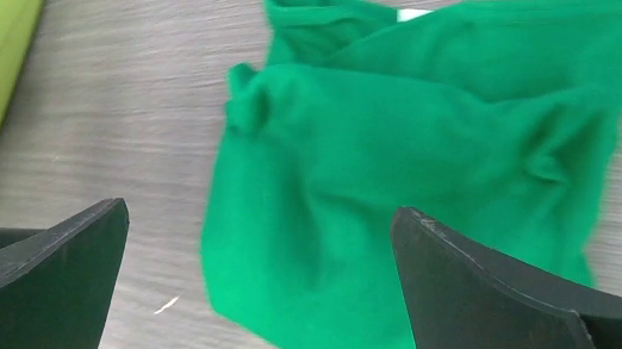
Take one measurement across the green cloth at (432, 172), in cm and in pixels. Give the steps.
True size ~ 19.4 cm
Endpoints: (227, 118), (596, 216)
Size in the image = sqrt((596 - 227)**2 + (216 - 118)**2) = 382 px
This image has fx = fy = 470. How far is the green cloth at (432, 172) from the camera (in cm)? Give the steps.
Depth = focal length * true size / size in the image = 470 * 19.4 / 382 = 23.9 cm
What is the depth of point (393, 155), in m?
0.218
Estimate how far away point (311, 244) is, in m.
0.245
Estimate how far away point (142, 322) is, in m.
0.350
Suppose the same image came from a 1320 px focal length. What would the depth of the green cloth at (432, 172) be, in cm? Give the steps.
Depth = focal length * true size / size in the image = 1320 * 19.4 / 382 = 67.0 cm
